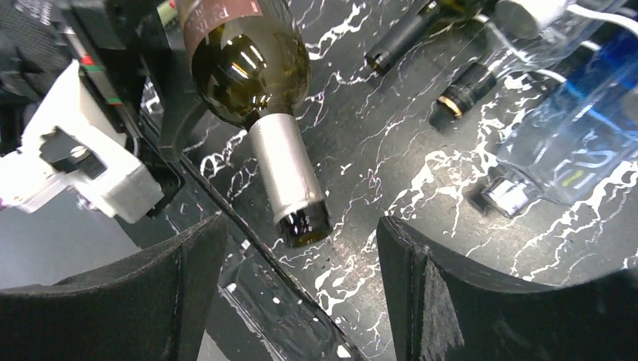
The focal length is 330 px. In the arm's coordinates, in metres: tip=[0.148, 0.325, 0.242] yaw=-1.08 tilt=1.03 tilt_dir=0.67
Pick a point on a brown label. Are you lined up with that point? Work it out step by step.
Brown label: at (218, 16)
Spot straight below the gripper: (306, 222)
Offset right in the picture ≈ -0.049 m
Offset up in the picture ≈ 0.112 m
Picture right, in the arm's axes = (cos(yaw), sin(yaw)) = (cos(-1.08), sin(-1.08)) = (0.471, -0.882)
Picture up, in the arm's axes = (-sin(yaw), cos(yaw)) = (0.882, 0.471)
Move = offset right × picture right + offset up × picture up = -0.049 × (0.471, -0.882) + 0.112 × (0.882, 0.471) = (0.076, 0.096) m
Goal = tip + move = (0.148, 0.325) + (0.076, 0.096) = (0.224, 0.421) m
Distance to move = √(0.076² + 0.096²) = 0.122 m
Lined up (within 0.02 m)? 0.122 ≥ 0.02, so no
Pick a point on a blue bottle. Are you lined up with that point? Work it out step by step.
Blue bottle: at (572, 141)
Spot straight below the gripper: (306, 222)
Offset right in the picture ≈ 0.173 m
Offset up in the picture ≈ 0.062 m
Picture right, in the arm's axes = (cos(yaw), sin(yaw)) = (cos(-1.08), sin(-1.08)) = (0.471, -0.882)
Picture up, in the arm's axes = (-sin(yaw), cos(yaw)) = (0.882, 0.471)
Move = offset right × picture right + offset up × picture up = 0.173 × (0.471, -0.882) + 0.062 × (0.882, 0.471) = (0.136, -0.123) m
Goal = tip + move = (0.148, 0.325) + (0.136, -0.123) = (0.284, 0.202) m
Distance to move = √(0.136² + (-0.123)²) = 0.183 m
Lined up (within 0.02 m)? 0.183 ≥ 0.02, so no
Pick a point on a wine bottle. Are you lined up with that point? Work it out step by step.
Wine bottle: at (247, 52)
Spot straight below the gripper: (306, 222)
Offset right in the picture ≈ -0.033 m
Offset up in the picture ≈ 0.090 m
Picture right, in the arm's axes = (cos(yaw), sin(yaw)) = (cos(-1.08), sin(-1.08)) = (0.471, -0.882)
Picture up, in the arm's axes = (-sin(yaw), cos(yaw)) = (0.882, 0.471)
Move = offset right × picture right + offset up × picture up = -0.033 × (0.471, -0.882) + 0.090 × (0.882, 0.471) = (0.064, 0.071) m
Goal = tip + move = (0.148, 0.325) + (0.064, 0.071) = (0.212, 0.396) m
Distance to move = √(0.064² + 0.071²) = 0.096 m
Lined up (within 0.02 m)? 0.096 ≥ 0.02, so no
